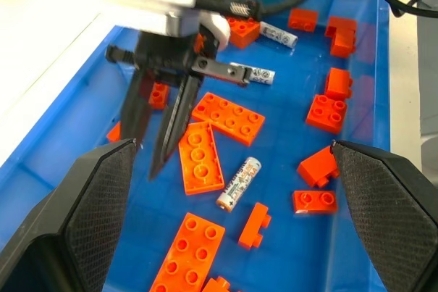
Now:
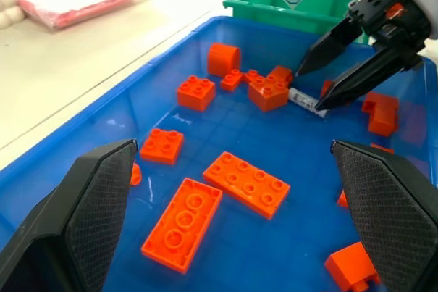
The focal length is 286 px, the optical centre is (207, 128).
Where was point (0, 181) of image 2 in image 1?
[26, 149]
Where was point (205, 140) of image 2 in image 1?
hidden
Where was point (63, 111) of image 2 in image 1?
[48, 73]
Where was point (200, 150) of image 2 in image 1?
hidden
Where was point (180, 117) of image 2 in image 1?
hidden
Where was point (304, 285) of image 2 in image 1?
[281, 188]
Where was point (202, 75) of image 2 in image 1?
hidden
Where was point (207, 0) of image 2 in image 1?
out of view
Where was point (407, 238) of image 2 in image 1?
on the gripper
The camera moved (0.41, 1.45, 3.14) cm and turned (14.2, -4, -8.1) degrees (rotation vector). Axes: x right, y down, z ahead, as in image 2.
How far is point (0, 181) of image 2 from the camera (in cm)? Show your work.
Same point in image 1: (26, 149)
Lens distortion: small
Without the rotation = (26, 149) rotated by (-14.2, 4, 8.1) degrees = (41, 195)
Shift in x = 41 - 0 = 41 px
Pixels from centre = 41 - 207 = -166 px
Depth = (focal length * move right - pixels from centre * move ahead) / shift = (286 * 0.41 - (-166) * 3.14) / 41 = (117.26 - (-521.24)) / 41 = 638.5 / 41 = 15.6 cm
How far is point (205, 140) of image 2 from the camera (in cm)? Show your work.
Same point in image 1: hidden, so can't triangulate
Depth ~ 26.1 cm
